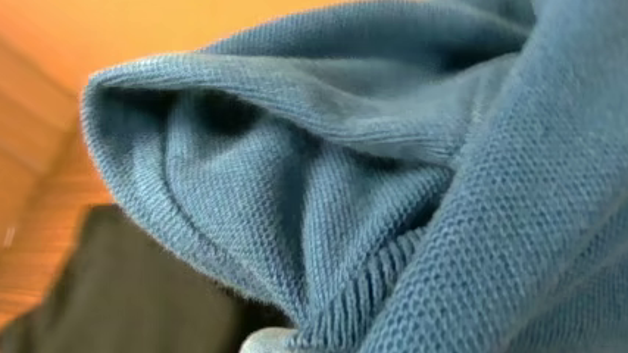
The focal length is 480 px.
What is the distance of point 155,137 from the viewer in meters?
0.109

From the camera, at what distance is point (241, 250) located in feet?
0.303

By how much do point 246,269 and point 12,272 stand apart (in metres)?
0.601

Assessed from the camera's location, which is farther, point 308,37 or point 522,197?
point 308,37

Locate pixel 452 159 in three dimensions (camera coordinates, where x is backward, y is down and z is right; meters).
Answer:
(-0.090, -0.003, 0.027)

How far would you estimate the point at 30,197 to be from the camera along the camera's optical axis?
2.091 ft

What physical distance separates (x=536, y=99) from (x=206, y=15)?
15.86 inches

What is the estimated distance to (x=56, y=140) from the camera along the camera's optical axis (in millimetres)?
661

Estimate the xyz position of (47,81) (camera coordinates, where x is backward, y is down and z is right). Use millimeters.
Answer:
(-647, -122, -336)

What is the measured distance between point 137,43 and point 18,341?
0.305 meters

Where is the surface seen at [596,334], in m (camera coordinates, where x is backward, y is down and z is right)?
(-0.091, 0.032, 0.057)

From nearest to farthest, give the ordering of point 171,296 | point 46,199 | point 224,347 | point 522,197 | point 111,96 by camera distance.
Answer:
point 522,197, point 111,96, point 224,347, point 171,296, point 46,199

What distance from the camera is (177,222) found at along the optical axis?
99 mm

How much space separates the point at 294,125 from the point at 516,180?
0.150 ft

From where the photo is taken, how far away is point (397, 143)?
0.092m

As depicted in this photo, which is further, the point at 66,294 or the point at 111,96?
the point at 66,294

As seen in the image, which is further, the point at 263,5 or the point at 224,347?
the point at 263,5

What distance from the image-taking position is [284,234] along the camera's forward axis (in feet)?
0.303

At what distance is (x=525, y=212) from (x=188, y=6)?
0.418 meters

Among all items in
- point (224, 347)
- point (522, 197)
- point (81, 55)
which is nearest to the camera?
point (522, 197)

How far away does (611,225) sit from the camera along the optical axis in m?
0.087

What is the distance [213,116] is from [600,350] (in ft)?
0.313

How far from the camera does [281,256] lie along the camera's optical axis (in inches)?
3.55
